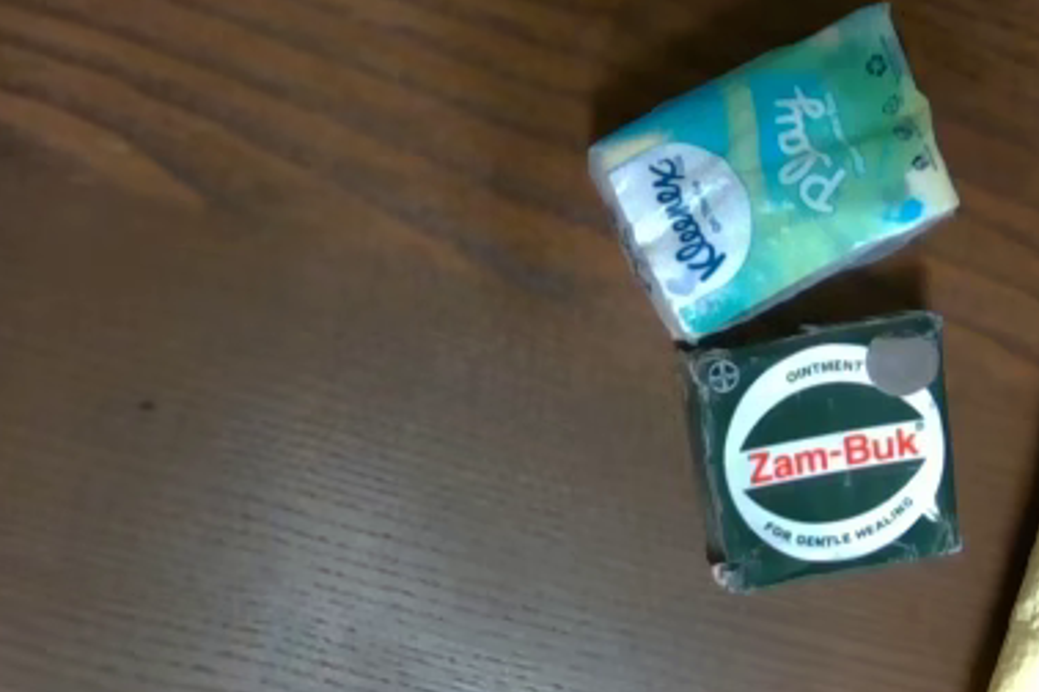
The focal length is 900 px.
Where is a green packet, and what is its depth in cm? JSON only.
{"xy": [773, 182], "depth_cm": 20.3}
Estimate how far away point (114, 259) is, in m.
0.233
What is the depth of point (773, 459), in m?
0.224
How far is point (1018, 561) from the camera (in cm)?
25.7
